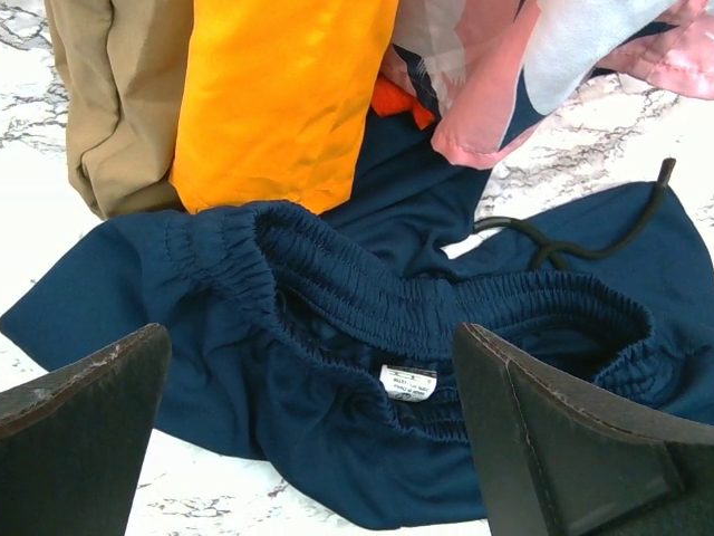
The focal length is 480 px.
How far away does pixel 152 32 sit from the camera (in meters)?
0.154

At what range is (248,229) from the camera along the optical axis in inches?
7.04

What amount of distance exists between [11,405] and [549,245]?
1.053 ft

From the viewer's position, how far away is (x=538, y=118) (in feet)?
0.629

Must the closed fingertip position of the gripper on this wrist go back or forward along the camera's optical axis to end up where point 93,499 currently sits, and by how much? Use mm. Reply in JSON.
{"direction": "back", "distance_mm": 51}

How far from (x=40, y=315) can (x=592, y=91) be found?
40.3 cm

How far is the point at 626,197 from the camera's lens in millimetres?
356

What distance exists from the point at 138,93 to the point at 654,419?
0.619ft

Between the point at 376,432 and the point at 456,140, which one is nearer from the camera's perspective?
the point at 456,140

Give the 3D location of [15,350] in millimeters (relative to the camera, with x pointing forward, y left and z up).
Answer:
(257, 190, -45)

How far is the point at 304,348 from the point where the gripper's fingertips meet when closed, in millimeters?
52

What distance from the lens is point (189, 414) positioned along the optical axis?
0.806 ft

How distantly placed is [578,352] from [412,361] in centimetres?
11.4

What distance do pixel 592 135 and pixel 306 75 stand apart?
29.6 centimetres

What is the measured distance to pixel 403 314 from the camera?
0.281m

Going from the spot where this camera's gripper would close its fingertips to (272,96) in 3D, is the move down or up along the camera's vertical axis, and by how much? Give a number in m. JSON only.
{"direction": "up", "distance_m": 0.078}

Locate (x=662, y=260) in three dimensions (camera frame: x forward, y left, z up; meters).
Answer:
(0.352, -0.218, 0.005)

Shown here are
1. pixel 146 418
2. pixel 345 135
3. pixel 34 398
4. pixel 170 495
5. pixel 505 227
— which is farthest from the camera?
pixel 505 227

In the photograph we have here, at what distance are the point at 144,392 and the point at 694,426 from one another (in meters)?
0.119

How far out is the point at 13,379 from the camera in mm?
254

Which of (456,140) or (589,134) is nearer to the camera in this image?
(456,140)

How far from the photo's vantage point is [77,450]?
9.1cm

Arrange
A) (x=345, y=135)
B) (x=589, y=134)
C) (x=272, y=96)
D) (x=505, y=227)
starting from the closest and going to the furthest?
(x=272, y=96)
(x=345, y=135)
(x=505, y=227)
(x=589, y=134)

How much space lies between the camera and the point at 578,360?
0.310 metres

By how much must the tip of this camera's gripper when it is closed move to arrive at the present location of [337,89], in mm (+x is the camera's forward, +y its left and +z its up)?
(18, -7, 82)

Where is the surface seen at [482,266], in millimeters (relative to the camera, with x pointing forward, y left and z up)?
(314, -80, 1)

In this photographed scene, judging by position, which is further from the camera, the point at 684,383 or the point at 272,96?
the point at 684,383
